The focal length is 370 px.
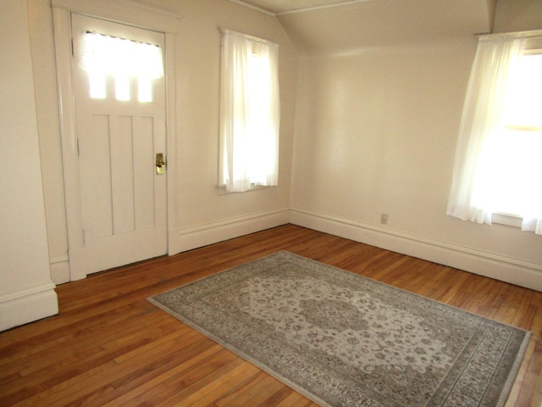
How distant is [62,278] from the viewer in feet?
10.6

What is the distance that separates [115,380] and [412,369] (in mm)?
1835

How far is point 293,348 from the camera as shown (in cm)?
255

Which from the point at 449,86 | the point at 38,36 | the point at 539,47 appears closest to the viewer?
the point at 38,36

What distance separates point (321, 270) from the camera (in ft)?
12.8

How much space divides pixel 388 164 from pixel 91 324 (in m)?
3.61

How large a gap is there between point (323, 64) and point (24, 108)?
3678 mm

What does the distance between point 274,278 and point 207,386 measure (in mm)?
1564

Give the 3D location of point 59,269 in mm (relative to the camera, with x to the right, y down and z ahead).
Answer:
(-1836, 570, 3221)

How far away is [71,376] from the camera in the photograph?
7.10 ft

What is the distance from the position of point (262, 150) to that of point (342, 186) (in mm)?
1203

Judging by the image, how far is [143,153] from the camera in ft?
12.0

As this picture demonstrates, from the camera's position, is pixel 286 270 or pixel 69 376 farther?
pixel 286 270

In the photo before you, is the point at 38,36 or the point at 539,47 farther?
the point at 539,47

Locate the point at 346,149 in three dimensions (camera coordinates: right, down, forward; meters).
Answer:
(1.01, -0.72, 4.95)

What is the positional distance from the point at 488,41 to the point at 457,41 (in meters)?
0.33

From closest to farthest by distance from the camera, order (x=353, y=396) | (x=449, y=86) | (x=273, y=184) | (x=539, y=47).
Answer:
(x=353, y=396) < (x=539, y=47) < (x=449, y=86) < (x=273, y=184)

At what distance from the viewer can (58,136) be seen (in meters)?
3.07

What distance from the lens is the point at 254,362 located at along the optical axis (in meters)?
2.39

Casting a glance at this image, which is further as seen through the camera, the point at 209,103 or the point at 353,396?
the point at 209,103

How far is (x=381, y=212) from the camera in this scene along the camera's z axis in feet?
15.5

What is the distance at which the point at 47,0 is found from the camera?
285cm

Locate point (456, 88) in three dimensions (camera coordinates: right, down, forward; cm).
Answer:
(199, -123, 396)
